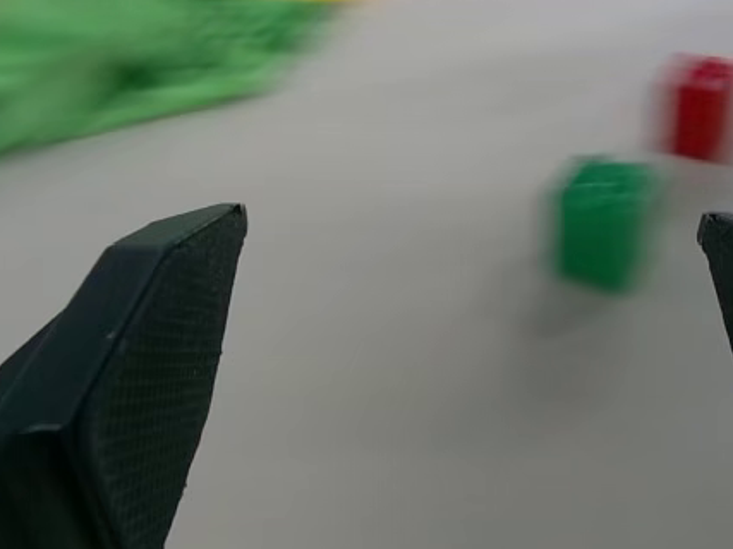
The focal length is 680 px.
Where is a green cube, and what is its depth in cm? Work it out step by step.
Position in the image: (605, 199)
Edges: (557, 217), (647, 230)
Span in the image = √((647 - 557)² + (230 - 217)²) = 91 px
Actual span ≈ 3.2 cm
Distance = focal length · actual span / span in the image = 680 · 3.2 / 91 = 23.9 cm
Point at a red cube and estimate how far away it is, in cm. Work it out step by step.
Position in the image: (708, 84)
Edges: (696, 159), (715, 58)
Span in the image = √((715 - 696)² + (159 - 58)²) = 103 px
Actual span ≈ 4.8 cm
Distance = focal length · actual span / span in the image = 680 · 4.8 / 103 = 31.7 cm
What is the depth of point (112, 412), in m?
0.061
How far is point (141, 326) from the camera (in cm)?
6.6
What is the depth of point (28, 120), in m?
0.402
